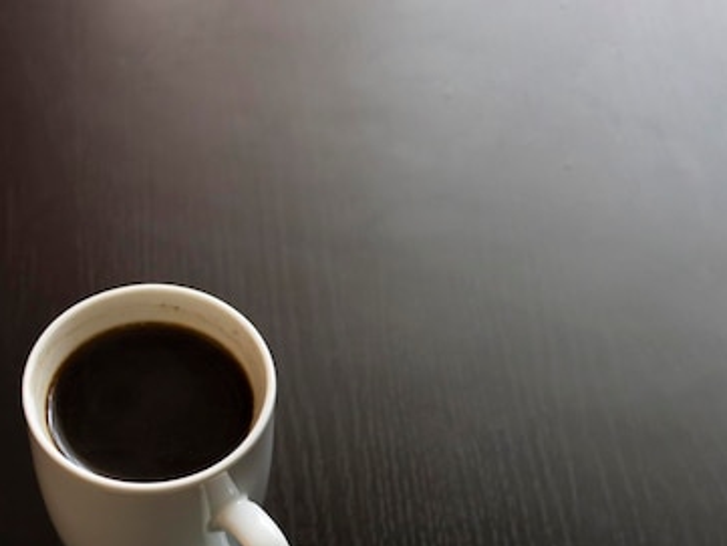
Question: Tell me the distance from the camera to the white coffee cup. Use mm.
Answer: 667

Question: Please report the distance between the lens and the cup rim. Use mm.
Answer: 707

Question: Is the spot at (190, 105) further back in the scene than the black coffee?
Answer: Yes

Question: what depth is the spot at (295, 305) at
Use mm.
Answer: 837

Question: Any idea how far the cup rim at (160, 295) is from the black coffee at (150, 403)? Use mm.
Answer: 39

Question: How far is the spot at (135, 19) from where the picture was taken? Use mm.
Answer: 927

